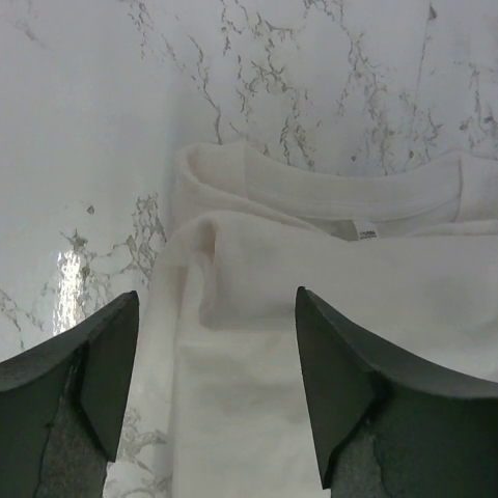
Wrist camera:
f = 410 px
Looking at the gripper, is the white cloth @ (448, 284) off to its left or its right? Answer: right
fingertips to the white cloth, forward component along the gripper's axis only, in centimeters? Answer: about 4.5 centimetres
